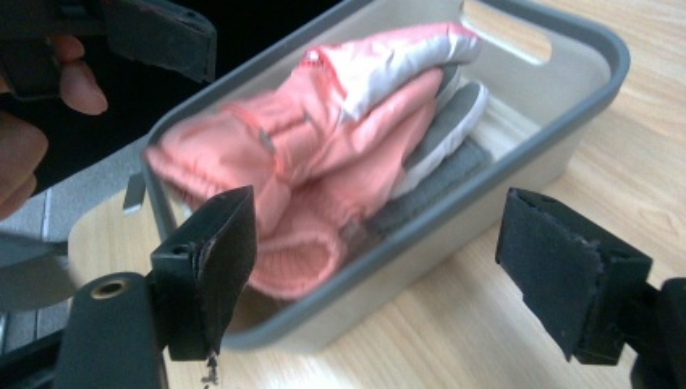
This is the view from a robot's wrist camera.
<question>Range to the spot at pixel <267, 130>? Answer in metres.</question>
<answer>approx. 0.153 metres</answer>
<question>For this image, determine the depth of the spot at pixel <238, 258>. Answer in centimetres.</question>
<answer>approx. 8.2 centimetres</answer>
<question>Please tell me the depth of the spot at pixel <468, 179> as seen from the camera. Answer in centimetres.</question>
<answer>approx. 25.3 centimetres</answer>
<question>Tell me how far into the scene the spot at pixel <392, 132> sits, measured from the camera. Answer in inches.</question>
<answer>approx. 7.7 inches</answer>
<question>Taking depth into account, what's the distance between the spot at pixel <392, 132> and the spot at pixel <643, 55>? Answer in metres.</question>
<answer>approx. 0.240 metres</answer>
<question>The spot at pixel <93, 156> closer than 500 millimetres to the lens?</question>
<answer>nope</answer>
